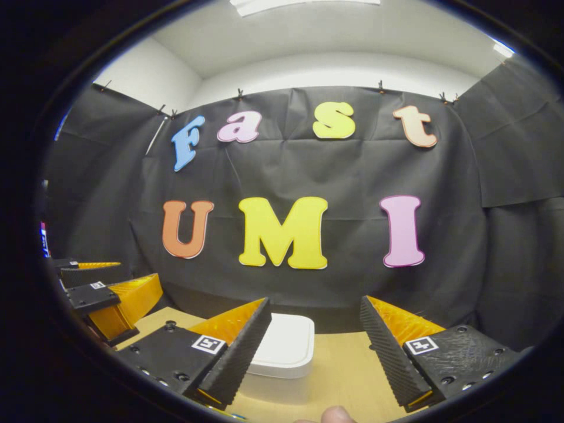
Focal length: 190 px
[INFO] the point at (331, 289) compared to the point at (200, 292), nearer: The point at (331, 289)
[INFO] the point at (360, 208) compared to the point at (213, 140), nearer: The point at (360, 208)
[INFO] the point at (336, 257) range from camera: 62 cm
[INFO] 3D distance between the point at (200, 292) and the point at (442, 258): 103 cm
